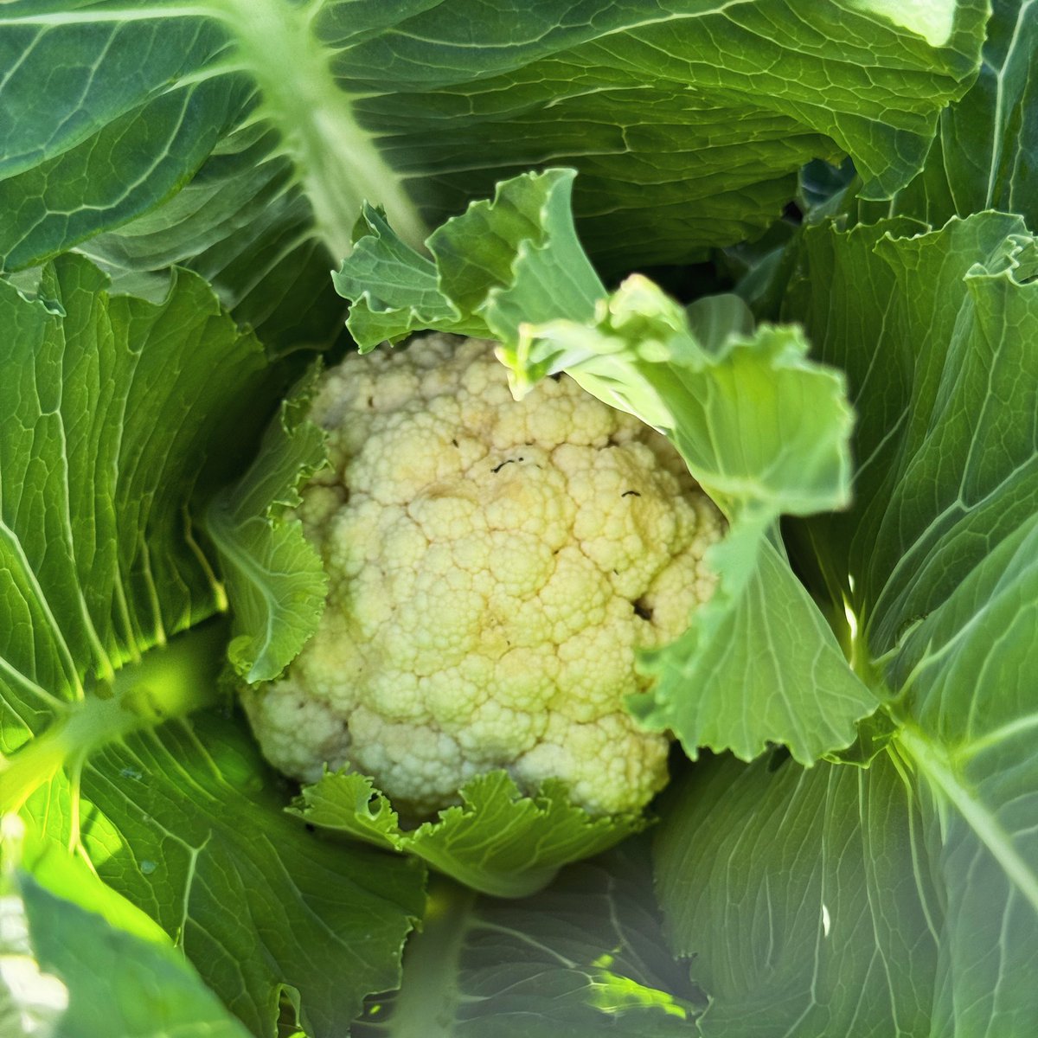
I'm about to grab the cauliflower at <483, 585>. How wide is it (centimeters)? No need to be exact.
Approx. 16 centimeters
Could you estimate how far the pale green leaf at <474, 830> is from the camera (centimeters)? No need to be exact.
Approx. 60 centimeters
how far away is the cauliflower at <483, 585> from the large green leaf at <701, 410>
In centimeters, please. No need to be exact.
Approx. 16 centimeters
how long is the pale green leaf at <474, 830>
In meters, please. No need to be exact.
Approx. 0.11 meters
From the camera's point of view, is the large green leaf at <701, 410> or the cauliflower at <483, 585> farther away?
The cauliflower
